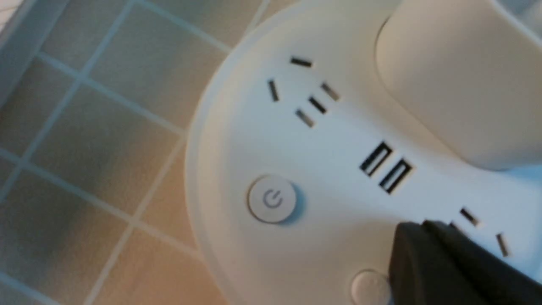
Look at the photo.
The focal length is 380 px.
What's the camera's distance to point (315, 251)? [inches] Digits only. 4.8
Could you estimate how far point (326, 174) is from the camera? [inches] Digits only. 4.9
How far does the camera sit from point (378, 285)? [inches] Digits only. 4.8
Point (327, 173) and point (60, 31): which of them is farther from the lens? point (60, 31)
